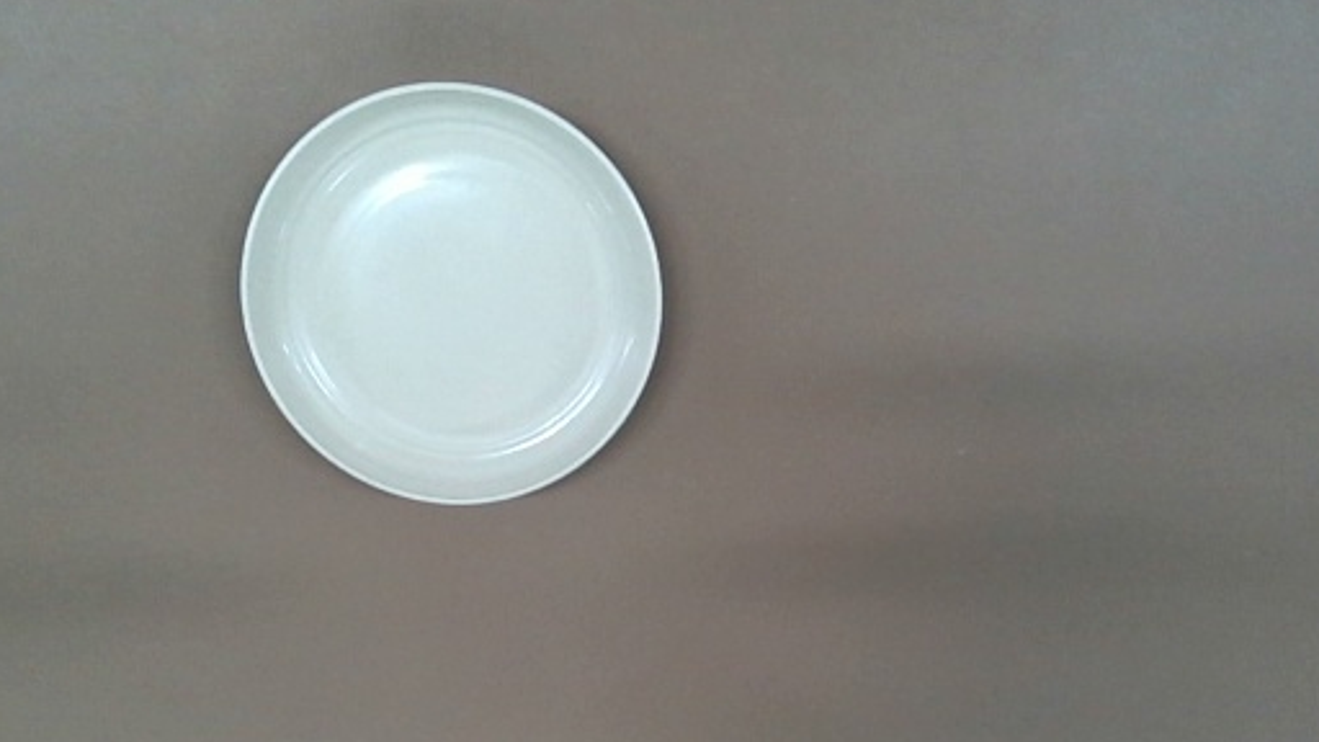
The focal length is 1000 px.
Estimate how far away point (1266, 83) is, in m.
0.474
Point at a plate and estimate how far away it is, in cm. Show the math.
Pixel: (454, 282)
Edge pixels: (452, 83), (452, 503)
Size in the image = 503 - 83 = 420 px
Actual size ~ 20.0 cm
Depth = focal length * actual size / size in the image = 1000 * 20.0 / 420 = 47.6 cm
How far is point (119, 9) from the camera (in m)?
0.449
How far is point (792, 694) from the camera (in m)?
0.577
